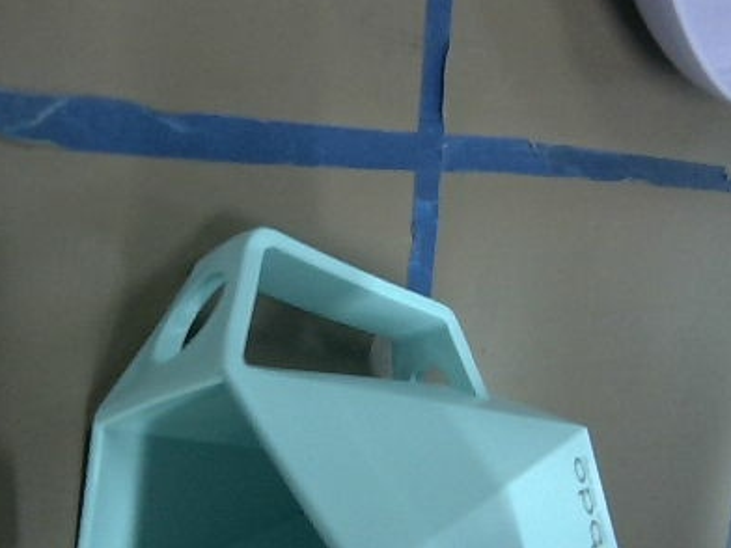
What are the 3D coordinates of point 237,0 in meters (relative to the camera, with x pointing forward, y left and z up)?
(0.188, 0.027, 0.058)

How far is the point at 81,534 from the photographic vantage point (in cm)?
17.3

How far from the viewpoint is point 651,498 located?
358 mm

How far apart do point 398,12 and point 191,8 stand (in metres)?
0.062

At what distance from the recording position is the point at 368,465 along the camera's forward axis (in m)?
0.147

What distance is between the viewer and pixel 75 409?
0.556ft

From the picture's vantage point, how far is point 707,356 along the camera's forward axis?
14.78 inches

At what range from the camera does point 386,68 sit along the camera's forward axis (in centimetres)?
22.2

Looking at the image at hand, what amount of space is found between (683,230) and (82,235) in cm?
24.9

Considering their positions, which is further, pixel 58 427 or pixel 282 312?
pixel 282 312

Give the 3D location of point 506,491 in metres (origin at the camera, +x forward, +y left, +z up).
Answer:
(0.169, -0.027, -0.043)

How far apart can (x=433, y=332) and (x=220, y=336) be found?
80 millimetres

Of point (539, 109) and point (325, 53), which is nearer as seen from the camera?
point (325, 53)

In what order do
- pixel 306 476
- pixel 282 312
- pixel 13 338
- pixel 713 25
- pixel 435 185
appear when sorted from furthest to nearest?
pixel 713 25 > pixel 435 185 > pixel 282 312 > pixel 13 338 > pixel 306 476

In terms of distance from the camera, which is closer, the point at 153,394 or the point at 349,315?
the point at 153,394

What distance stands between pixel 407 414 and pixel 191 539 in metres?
0.064

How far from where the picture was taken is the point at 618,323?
0.319m

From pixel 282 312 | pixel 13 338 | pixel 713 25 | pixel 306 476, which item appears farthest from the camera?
pixel 713 25

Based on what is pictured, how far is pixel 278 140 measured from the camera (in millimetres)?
199

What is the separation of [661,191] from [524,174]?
0.274 ft

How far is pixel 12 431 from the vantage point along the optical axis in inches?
6.32

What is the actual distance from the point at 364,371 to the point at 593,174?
0.378 feet

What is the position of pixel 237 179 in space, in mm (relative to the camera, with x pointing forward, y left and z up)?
(192, 28, 21)
